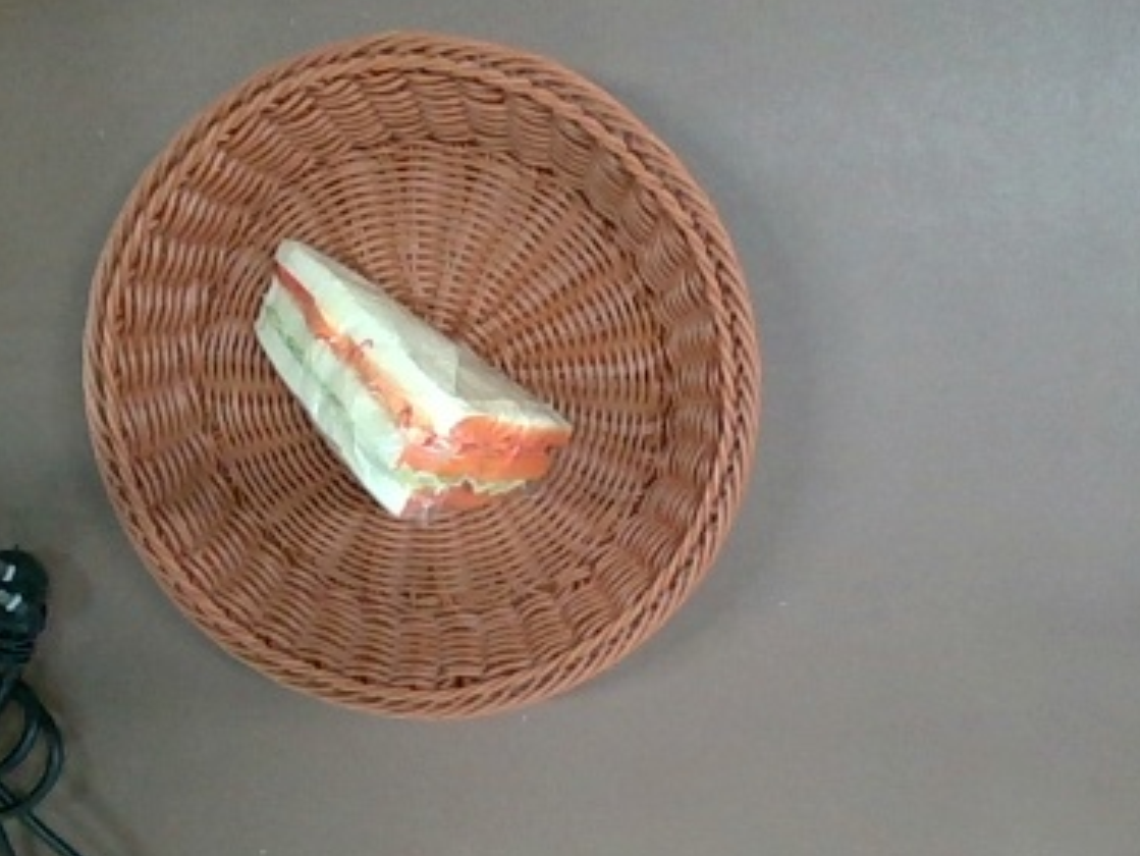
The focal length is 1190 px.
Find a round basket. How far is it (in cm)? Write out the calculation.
Location: (459, 166)
Opposite edges: (421, 35), (421, 713)
Size in the image = 713 - 35 = 678 px
Actual size: about 29.0 cm
Distance = focal length * actual size / size in the image = 1190 * 29.0 / 678 = 50.9 cm
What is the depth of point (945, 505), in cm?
56.8
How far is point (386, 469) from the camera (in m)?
0.45
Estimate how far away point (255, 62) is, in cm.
53.3
